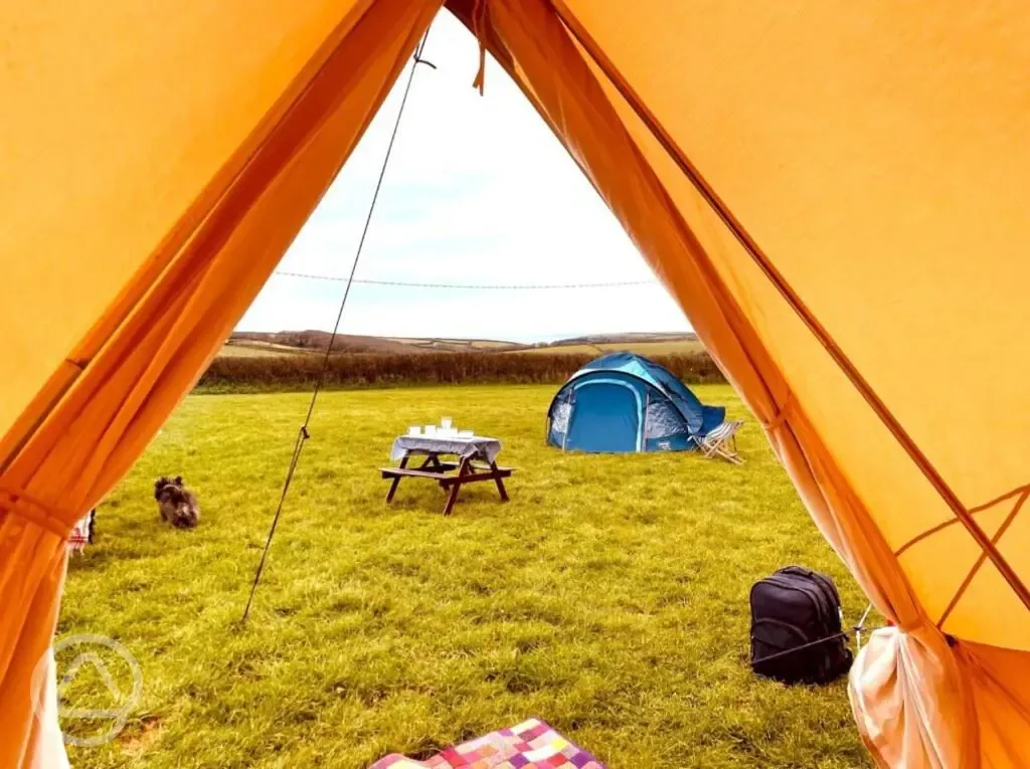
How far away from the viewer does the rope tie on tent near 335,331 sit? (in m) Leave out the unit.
3.81
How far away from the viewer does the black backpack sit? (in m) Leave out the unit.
3.84
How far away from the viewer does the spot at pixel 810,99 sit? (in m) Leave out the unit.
2.87
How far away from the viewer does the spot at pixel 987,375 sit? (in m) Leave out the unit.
2.98
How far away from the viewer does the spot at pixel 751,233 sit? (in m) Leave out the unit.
3.03
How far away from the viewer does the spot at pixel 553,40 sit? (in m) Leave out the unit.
2.91
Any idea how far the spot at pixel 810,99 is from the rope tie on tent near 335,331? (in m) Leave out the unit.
1.92
